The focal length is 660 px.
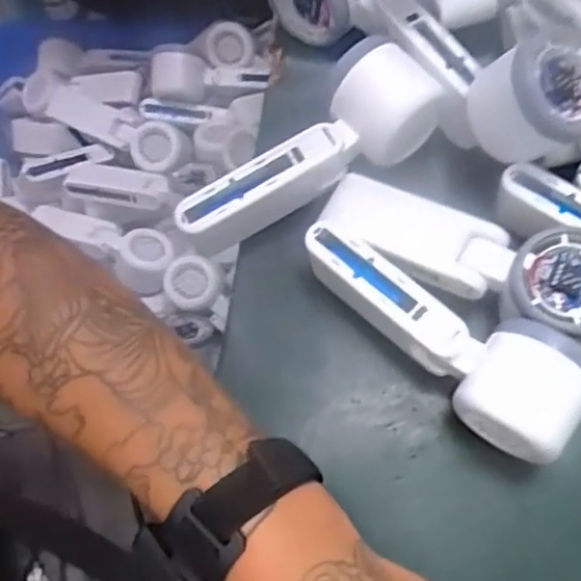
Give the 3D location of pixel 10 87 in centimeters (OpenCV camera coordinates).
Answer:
(-32.9, -23.9, 82.2)

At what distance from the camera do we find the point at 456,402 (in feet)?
1.057

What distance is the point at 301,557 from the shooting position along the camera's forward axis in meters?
0.264

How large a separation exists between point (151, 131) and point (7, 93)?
8.91 inches

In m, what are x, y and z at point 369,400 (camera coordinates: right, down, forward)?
(0.044, 0.061, 0.360)

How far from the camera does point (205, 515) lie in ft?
0.872

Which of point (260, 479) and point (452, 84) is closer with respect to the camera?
point (260, 479)

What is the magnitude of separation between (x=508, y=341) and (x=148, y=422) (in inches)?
6.90

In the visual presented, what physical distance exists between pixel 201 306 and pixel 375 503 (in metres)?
0.369

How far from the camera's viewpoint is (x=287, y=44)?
1.426 ft

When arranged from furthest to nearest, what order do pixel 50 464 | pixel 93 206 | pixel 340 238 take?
pixel 93 206 → pixel 50 464 → pixel 340 238

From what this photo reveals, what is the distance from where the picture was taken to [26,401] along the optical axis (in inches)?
12.20

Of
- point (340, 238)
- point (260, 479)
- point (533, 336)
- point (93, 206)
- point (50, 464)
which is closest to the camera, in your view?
point (260, 479)

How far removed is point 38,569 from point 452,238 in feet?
1.156

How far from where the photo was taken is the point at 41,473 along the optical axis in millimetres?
491

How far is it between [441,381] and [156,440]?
0.517ft

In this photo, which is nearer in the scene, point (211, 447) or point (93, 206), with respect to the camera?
point (211, 447)

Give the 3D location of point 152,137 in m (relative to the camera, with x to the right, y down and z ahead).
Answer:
(-0.145, -0.161, 0.723)

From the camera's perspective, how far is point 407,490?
344 millimetres

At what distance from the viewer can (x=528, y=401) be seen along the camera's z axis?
12.32 inches

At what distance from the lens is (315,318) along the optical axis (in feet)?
1.254

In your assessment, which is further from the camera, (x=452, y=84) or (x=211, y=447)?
(x=452, y=84)

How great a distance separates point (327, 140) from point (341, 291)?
3.29 inches
